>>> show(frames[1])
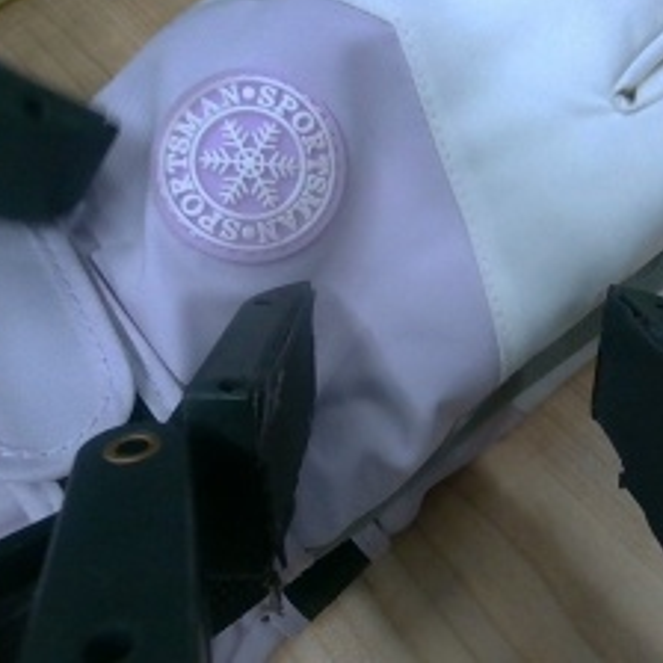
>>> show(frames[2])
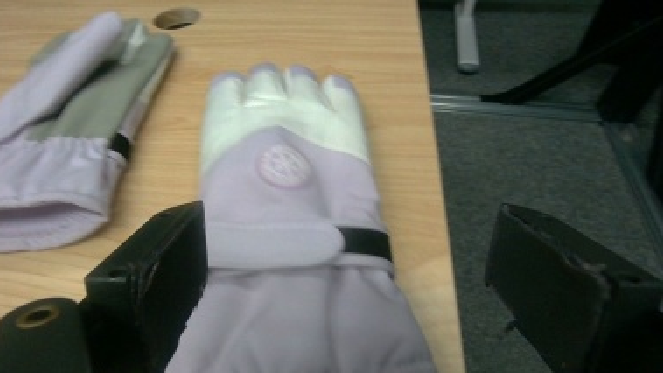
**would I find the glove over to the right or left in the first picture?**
Right.

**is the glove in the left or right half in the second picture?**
Left.

